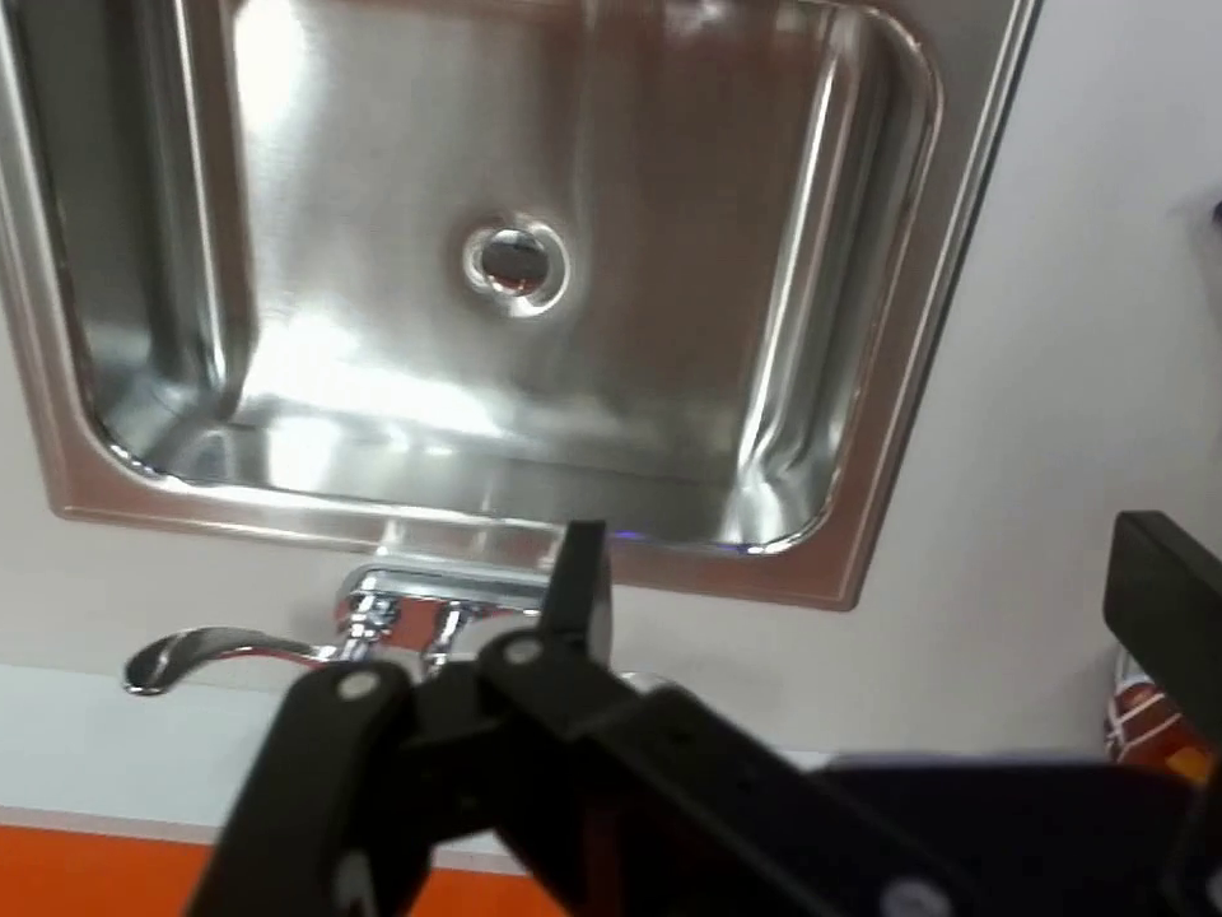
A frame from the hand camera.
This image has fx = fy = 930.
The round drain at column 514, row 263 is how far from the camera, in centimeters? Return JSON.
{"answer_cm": 57.7}

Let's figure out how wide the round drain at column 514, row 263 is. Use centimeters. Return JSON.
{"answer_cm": 6.4}

